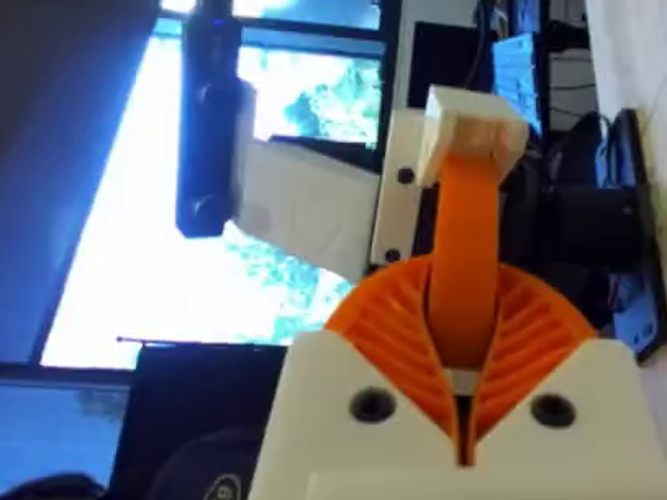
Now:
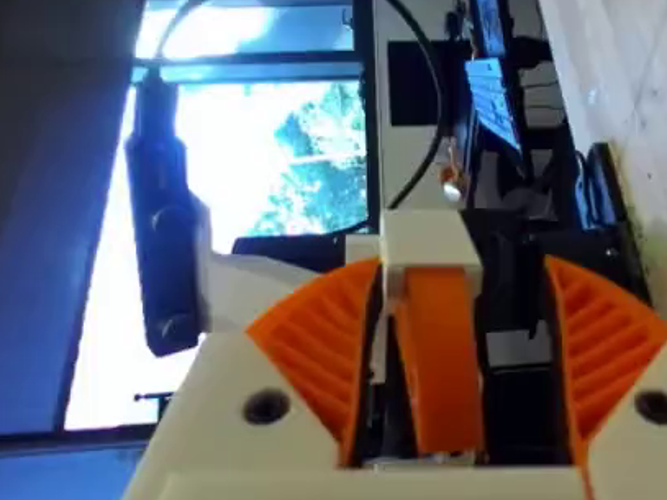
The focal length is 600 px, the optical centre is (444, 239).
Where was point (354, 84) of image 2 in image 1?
[373, 67]
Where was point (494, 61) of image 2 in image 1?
[526, 37]
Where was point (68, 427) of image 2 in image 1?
[44, 362]
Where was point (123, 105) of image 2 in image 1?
[142, 54]
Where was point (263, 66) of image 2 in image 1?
[284, 34]
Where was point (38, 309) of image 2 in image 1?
[31, 242]
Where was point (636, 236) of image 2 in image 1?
[653, 197]
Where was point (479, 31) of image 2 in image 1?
[513, 11]
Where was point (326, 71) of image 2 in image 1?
[348, 47]
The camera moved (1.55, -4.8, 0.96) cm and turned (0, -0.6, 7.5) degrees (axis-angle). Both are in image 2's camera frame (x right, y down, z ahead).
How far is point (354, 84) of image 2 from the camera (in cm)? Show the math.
Match in image 1: (373, 67)
Lens distortion: small
Corrected for the turn = (373, 67) rotated by (0, 0.6, -7.5) degrees = (358, 78)
Parallax in y = 78 − 84 = -6 px, too small to triangulate
Depth ≈ 296.7 cm
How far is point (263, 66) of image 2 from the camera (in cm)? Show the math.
Match in image 1: (284, 34)
Lens distortion: small
Corrected for the turn = (284, 34) rotated by (0, 0.6, -7.5) degrees = (265, 57)
Parallax in y = 57 − 66 = -9 px, too small to triangulate
Depth ≈ 288.1 cm
